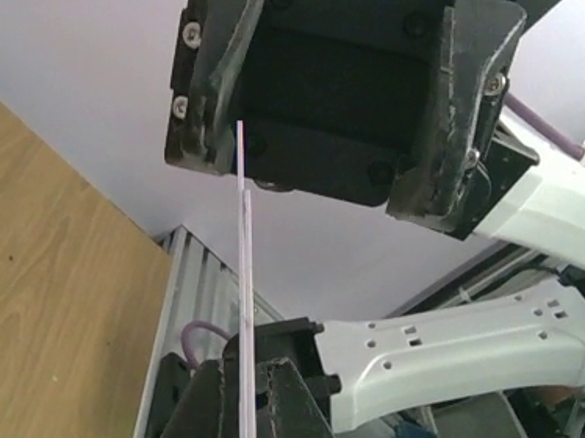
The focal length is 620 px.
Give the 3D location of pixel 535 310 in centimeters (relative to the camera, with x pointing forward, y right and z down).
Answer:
(44.6, 16.9, 6.3)

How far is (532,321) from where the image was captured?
1.430ft

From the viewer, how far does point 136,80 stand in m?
0.619

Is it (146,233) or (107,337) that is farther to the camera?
(146,233)

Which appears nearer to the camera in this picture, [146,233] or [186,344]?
[186,344]

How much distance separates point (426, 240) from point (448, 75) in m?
0.633

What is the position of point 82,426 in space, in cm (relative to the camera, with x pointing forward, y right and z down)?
(42.9, -14.8, 14.5)

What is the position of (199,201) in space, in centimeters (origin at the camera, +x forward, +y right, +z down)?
(70.5, -10.8, -2.1)

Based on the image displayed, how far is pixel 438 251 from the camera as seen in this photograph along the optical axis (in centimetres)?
76.2

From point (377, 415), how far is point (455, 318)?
0.087m

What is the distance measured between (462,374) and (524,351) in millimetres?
43

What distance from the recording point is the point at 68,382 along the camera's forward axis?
44.3 cm

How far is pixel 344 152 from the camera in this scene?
7.33 inches

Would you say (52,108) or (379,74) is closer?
(379,74)

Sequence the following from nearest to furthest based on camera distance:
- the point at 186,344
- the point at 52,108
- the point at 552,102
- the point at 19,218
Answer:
the point at 19,218 → the point at 186,344 → the point at 52,108 → the point at 552,102

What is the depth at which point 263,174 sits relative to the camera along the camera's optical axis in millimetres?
192

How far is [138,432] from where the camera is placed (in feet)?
1.558

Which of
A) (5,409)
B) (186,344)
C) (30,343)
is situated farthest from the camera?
(186,344)

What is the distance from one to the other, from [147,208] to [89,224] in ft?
0.415

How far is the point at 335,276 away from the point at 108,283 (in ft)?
1.015

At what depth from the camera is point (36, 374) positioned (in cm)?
42.1

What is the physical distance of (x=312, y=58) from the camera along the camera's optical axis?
0.178 m

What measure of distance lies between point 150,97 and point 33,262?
0.226 m
